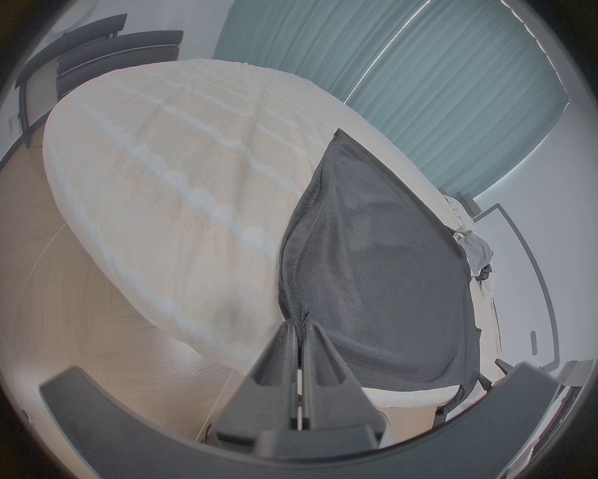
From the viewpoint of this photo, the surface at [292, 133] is 9.1 inches away.
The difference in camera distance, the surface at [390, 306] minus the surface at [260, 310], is 2.0 inches.
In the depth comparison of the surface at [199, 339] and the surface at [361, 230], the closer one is the surface at [199, 339].
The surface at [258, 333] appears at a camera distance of 3.6 inches.
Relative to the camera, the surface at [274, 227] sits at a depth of 5.1 inches.
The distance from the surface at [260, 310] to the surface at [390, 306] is 5.2 inches.
